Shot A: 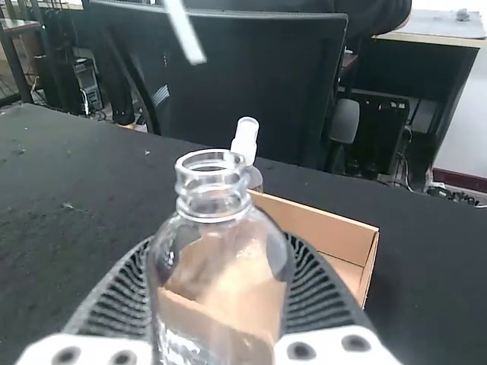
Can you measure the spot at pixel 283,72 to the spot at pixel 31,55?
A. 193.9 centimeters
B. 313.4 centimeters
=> A. 193.9 centimeters
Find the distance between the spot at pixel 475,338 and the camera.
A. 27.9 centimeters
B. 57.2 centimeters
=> A. 27.9 centimeters
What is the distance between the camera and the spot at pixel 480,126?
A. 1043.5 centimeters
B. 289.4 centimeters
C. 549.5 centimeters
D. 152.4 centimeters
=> D. 152.4 centimeters
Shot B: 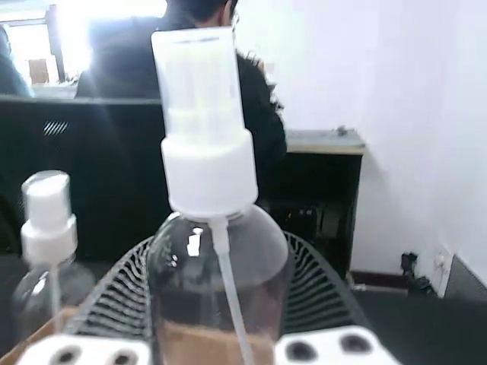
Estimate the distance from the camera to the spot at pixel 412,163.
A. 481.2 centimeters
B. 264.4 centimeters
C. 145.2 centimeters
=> C. 145.2 centimeters
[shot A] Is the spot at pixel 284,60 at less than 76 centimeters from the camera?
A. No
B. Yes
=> B. Yes
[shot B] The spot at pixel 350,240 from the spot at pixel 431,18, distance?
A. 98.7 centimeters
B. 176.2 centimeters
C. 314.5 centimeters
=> A. 98.7 centimeters
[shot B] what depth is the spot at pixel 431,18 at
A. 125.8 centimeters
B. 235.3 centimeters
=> A. 125.8 centimeters
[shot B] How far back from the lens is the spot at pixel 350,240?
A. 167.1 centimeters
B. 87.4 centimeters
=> A. 167.1 centimeters
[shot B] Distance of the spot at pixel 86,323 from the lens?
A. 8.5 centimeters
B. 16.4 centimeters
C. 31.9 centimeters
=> A. 8.5 centimeters
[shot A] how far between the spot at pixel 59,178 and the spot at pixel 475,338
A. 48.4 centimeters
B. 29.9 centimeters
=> A. 48.4 centimeters
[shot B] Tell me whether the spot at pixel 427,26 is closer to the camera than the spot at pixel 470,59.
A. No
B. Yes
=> A. No
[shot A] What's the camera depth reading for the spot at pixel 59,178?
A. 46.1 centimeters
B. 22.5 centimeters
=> A. 46.1 centimeters
